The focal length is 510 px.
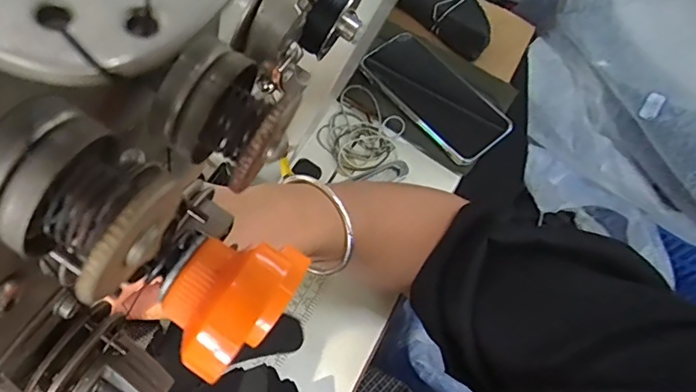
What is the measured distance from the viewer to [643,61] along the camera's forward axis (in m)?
0.767

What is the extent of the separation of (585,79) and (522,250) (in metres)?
0.537

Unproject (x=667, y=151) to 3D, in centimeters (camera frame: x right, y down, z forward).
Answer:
(39.8, -5.6, 72.4)

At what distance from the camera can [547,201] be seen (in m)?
0.824

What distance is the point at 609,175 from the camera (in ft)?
2.647

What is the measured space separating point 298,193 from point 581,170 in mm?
651

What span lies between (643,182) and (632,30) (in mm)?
211

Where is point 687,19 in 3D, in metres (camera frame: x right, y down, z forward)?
(0.426, -0.225, 0.734)

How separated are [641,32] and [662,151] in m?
0.170

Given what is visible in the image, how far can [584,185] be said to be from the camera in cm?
82.7

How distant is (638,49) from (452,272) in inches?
22.00

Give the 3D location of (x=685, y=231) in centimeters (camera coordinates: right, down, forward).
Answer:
(46.0, 4.9, 79.7)

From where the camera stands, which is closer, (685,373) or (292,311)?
(685,373)

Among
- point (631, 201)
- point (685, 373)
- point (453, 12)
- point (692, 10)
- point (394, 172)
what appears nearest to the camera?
point (685, 373)

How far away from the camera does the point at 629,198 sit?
0.807m

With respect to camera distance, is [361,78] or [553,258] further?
[361,78]

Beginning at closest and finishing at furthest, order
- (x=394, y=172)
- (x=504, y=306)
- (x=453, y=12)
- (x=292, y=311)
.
1. (x=504, y=306)
2. (x=292, y=311)
3. (x=394, y=172)
4. (x=453, y=12)

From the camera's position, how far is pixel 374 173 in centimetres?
53.6

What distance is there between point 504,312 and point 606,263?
0.224ft

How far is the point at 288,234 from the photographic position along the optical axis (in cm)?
26.7

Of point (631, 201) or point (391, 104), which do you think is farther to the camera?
point (631, 201)

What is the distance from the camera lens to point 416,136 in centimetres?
55.2

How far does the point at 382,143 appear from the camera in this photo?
0.547 meters
